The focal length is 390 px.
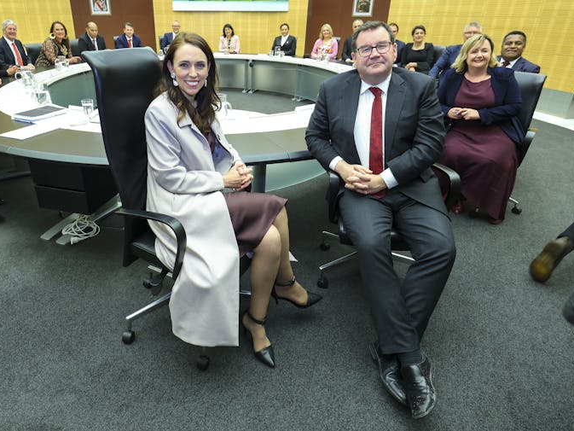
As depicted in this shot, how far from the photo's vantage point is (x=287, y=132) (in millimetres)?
2278

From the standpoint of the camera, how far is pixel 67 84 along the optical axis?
4.41 metres

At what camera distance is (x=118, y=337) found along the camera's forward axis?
171 cm

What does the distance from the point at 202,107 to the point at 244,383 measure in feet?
3.78

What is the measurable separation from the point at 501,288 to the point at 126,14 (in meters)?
10.4

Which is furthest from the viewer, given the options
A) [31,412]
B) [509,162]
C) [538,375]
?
[509,162]

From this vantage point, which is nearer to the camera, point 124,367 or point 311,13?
point 124,367

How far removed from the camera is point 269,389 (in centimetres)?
151

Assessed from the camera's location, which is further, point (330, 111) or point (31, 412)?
point (330, 111)

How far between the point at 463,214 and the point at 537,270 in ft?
2.90

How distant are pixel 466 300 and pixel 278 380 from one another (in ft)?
3.72

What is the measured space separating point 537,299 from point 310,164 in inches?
78.5

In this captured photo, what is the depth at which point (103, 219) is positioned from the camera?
2.69 meters

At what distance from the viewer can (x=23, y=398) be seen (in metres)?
1.41

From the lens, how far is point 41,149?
1813mm

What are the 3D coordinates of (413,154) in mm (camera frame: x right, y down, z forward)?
(573, -276, 1783)

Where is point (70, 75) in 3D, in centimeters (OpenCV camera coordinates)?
(-248, -160, 439)

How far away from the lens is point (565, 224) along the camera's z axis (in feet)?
9.63

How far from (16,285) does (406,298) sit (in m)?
1.94

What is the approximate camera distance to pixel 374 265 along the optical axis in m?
1.59

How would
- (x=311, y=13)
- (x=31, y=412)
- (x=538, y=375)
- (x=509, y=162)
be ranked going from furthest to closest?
(x=311, y=13)
(x=509, y=162)
(x=538, y=375)
(x=31, y=412)

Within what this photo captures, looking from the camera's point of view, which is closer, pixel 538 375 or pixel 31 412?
pixel 31 412

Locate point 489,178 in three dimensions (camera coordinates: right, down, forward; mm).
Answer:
(1477, -268, 2869)
